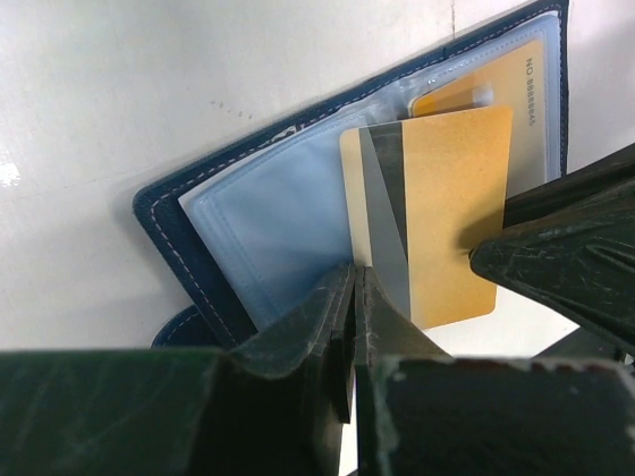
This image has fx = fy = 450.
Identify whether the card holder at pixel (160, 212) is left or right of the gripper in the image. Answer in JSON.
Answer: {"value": "left"}
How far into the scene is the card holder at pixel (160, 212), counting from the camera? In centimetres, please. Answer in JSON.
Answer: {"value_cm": 11}
